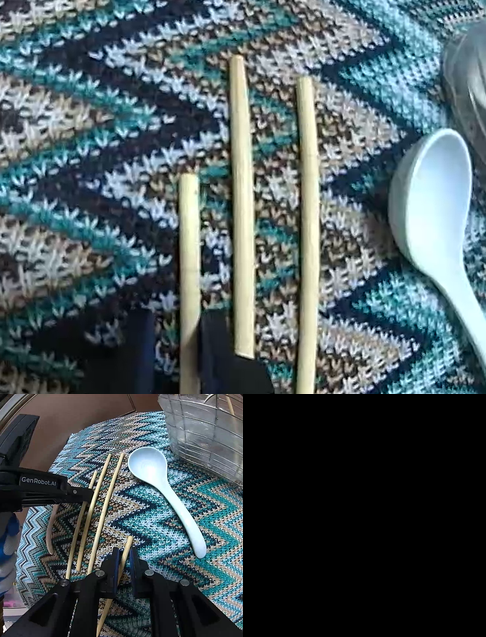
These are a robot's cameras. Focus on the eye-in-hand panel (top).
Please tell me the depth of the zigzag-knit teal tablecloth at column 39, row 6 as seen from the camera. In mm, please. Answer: 116
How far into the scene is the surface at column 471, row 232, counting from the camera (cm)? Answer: 17.9
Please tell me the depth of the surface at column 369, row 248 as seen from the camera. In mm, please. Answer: 152
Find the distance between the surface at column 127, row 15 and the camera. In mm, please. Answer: 128
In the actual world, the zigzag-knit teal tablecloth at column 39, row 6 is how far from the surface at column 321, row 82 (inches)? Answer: 3.9
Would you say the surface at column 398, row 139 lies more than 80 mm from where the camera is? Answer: yep
